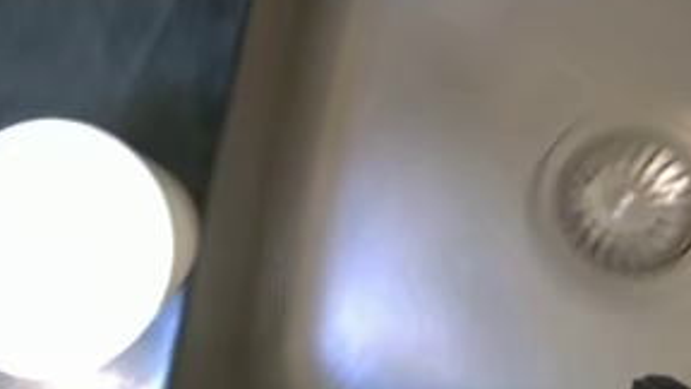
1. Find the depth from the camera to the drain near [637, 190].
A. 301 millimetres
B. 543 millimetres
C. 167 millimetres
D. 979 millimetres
A
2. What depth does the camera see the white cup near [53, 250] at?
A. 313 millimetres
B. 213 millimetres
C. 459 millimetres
B
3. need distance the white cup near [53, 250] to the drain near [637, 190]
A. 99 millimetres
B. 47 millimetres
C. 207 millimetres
C
